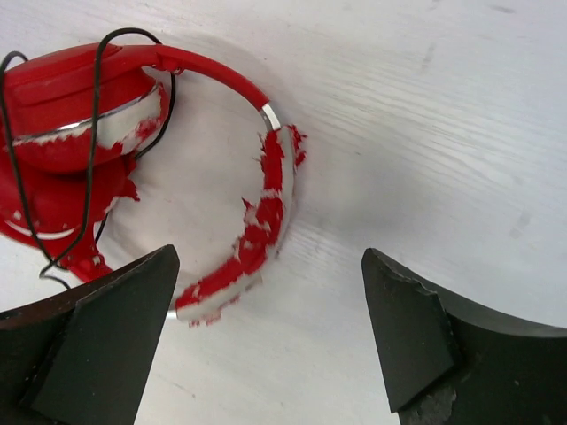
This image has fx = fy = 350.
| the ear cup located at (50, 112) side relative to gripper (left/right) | left |
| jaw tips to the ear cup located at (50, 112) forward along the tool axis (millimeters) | 59 |
